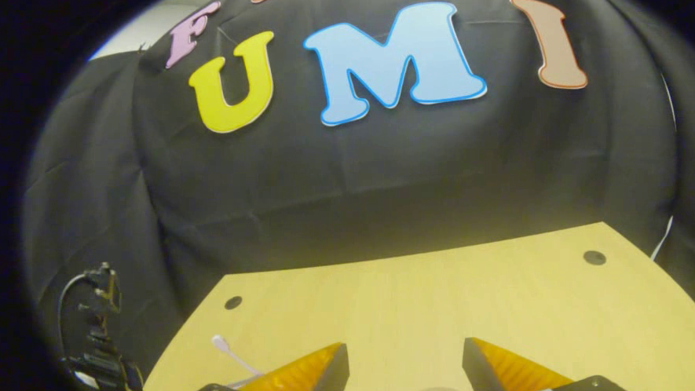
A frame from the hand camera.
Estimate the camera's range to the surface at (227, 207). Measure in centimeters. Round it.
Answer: 63 cm
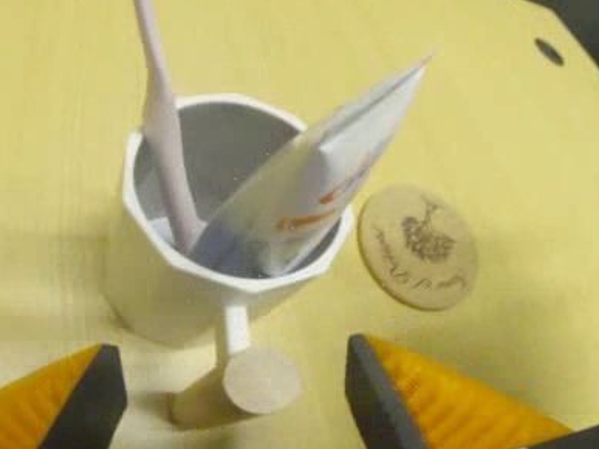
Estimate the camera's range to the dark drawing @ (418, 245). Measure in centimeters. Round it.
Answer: 33 cm
